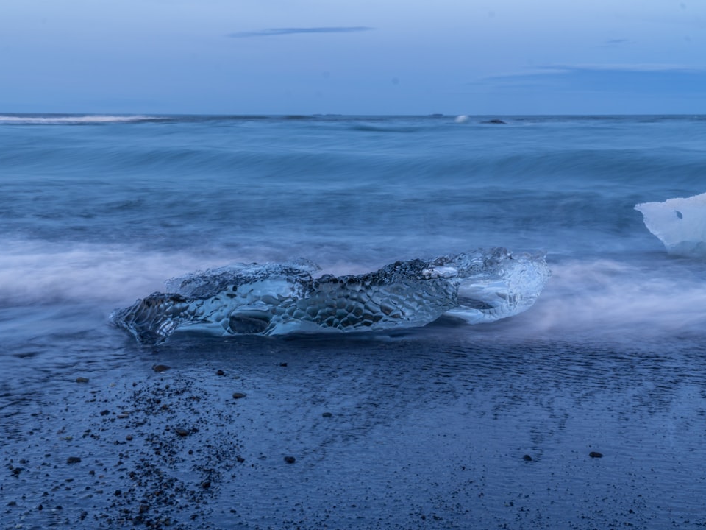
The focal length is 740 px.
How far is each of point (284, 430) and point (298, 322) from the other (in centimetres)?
105

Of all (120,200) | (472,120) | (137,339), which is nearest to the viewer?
(137,339)

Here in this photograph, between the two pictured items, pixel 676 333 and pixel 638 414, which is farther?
pixel 676 333

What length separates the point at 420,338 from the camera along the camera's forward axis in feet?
10.7

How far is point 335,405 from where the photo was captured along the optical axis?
2.51 metres

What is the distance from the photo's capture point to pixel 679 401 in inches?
101

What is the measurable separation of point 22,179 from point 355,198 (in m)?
5.29

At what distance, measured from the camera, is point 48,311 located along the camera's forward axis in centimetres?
374

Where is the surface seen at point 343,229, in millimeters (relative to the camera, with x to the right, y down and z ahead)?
(-92, -331, 6828)

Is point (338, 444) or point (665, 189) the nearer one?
point (338, 444)

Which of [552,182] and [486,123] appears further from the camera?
[486,123]

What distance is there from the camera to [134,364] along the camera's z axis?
2.91 meters

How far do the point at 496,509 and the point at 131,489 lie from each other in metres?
0.94

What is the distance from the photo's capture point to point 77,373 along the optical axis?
9.22ft

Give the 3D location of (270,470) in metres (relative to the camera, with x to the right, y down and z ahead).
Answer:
(-0.23, 0.57, 2.05)

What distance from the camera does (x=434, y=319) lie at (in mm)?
3422

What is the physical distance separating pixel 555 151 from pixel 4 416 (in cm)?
1188

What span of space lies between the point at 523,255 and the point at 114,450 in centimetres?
289

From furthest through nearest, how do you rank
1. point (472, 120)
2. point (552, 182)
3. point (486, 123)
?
1. point (472, 120)
2. point (486, 123)
3. point (552, 182)

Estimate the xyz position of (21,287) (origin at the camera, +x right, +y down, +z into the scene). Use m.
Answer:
(-1.91, 0.13, 4.23)

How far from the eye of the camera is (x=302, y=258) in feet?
15.6

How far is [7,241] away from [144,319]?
304cm

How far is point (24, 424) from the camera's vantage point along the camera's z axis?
2.32m
